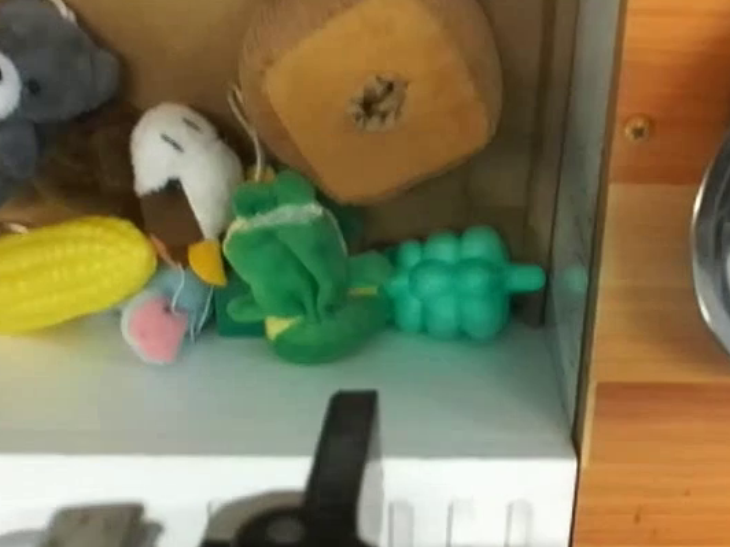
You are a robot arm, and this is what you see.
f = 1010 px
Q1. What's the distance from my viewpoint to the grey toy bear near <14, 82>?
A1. 31.6 cm

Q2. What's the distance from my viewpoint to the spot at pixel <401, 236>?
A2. 38.0 cm

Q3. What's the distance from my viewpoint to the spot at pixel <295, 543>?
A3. 11.1 cm

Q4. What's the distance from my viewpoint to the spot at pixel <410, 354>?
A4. 36.4 cm

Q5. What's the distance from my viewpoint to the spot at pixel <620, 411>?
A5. 29.3 cm

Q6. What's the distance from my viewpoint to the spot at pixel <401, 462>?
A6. 30.6 cm

